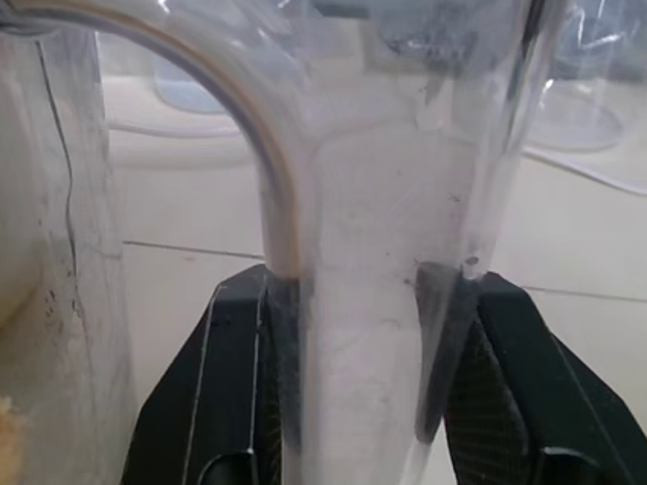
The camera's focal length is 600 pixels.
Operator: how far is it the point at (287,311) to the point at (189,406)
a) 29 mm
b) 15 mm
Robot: b
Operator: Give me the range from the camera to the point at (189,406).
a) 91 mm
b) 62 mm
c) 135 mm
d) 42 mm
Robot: b
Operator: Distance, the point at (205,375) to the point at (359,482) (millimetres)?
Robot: 28 mm
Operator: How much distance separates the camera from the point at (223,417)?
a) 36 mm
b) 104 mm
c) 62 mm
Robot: c
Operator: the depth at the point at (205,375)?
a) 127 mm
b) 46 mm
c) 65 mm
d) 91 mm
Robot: c
